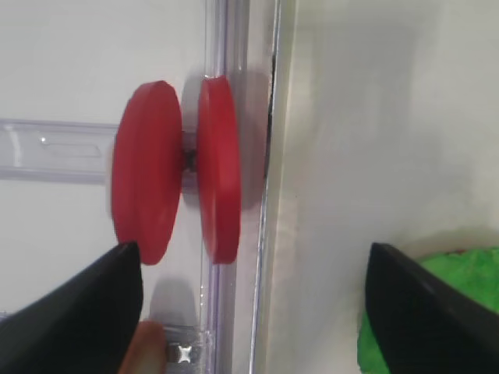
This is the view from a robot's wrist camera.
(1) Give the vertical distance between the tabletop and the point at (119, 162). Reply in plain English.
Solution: The point at (119, 162) is 8.4 centimeters above the tabletop.
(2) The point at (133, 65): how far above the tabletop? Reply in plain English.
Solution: The point at (133, 65) is 0.0 centimeters above the tabletop.
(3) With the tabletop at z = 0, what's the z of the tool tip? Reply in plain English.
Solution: To bring its tips level with the tabletop, the hand must descend 9.9 centimeters.
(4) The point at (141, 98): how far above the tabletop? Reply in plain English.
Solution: Measured up from the tabletop, the point at (141, 98) is at 6.6 centimeters.
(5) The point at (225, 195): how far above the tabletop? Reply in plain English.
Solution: Measured up from the tabletop, the point at (225, 195) is at 8.2 centimeters.
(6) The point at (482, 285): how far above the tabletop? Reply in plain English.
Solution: The point at (482, 285) is 2.0 centimeters above the tabletop.
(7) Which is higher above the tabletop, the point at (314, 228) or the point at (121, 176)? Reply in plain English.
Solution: Of the point at (314, 228) and the point at (121, 176), the point at (121, 176) is higher.
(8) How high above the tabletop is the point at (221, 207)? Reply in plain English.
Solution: Measured up from the tabletop, the point at (221, 207) is at 8.1 centimeters.
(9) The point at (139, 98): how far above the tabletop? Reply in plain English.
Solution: Measured up from the tabletop, the point at (139, 98) is at 6.6 centimeters.
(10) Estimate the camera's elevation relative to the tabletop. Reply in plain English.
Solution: The lens's height over the tabletop is 20.9 centimeters.
